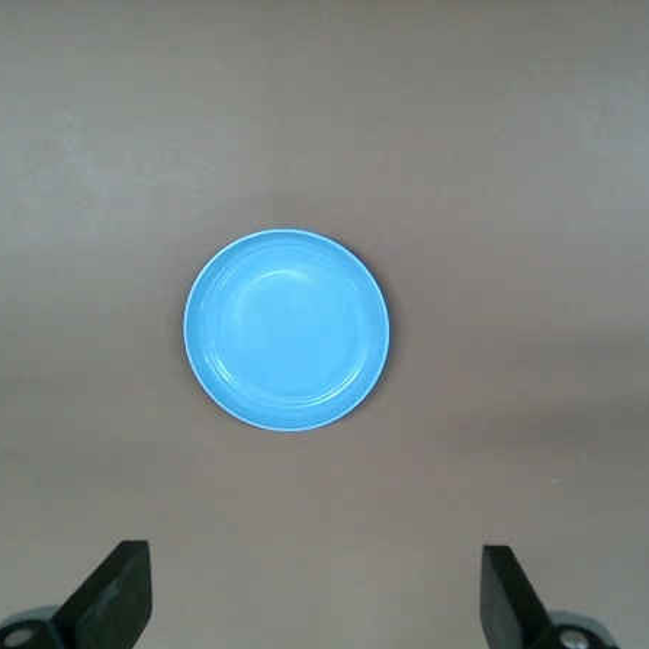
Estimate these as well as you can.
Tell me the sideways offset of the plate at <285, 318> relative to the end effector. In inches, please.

About 2.3 in to the left.

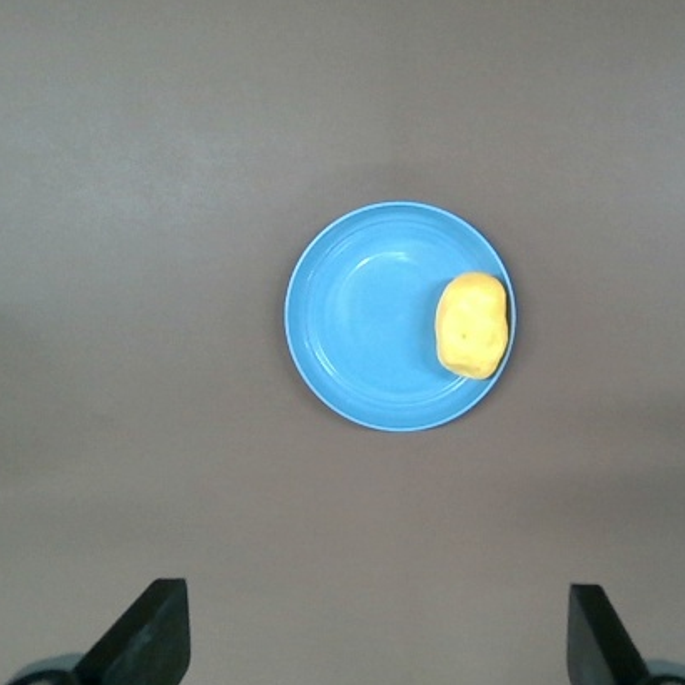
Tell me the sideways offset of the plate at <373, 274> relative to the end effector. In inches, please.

About 1.3 in to the left.

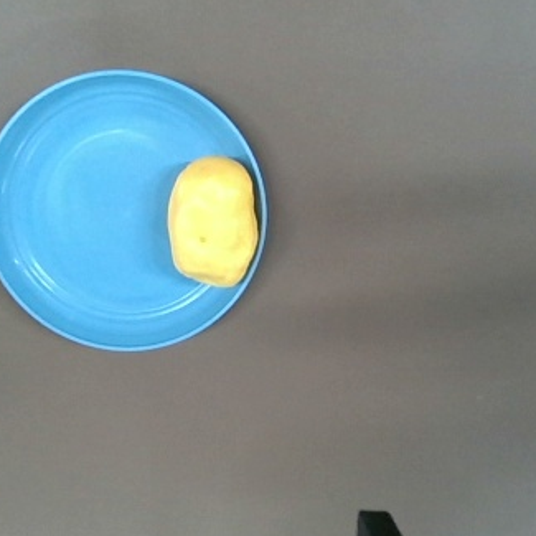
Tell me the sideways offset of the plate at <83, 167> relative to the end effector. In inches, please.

About 3.2 in to the left.

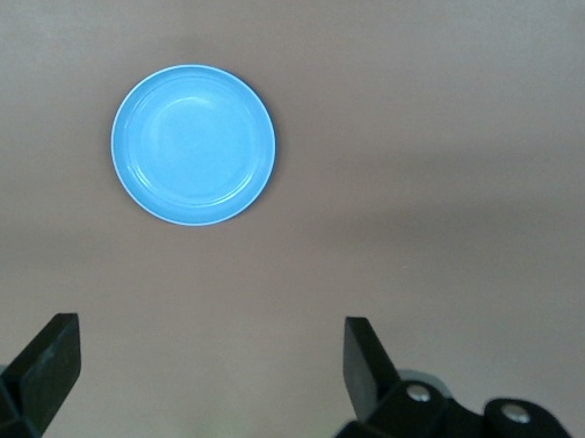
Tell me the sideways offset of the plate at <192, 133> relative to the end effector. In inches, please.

About 2.0 in to the left.

